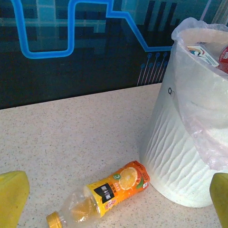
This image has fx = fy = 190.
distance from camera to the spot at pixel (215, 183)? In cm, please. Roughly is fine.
9 centimetres.
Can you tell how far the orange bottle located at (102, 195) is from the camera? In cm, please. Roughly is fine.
33 centimetres.
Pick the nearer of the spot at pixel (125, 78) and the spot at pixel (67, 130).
The spot at pixel (67, 130).
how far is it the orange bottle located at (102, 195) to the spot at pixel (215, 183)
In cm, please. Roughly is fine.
28 centimetres.
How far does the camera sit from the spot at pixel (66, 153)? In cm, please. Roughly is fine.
45 centimetres.
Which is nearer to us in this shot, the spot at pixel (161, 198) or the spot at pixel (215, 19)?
The spot at pixel (161, 198).
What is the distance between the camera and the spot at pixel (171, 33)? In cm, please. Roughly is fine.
63 centimetres.
